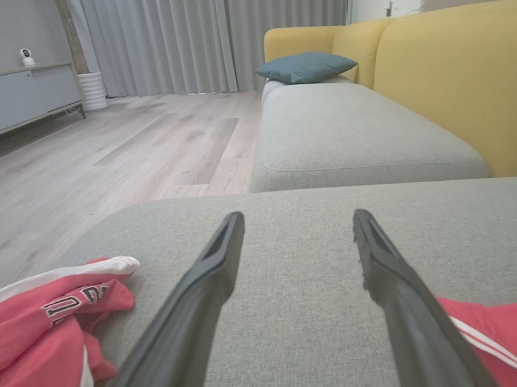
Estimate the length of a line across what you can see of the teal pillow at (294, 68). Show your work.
True size ≈ 64.3 cm
Edges: (256, 72), (357, 63)
Apparent size = √((357 - 256)² + (72 - 63)²) = 101 px
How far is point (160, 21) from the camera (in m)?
3.160
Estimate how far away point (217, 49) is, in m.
3.336
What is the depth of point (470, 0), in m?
1.178
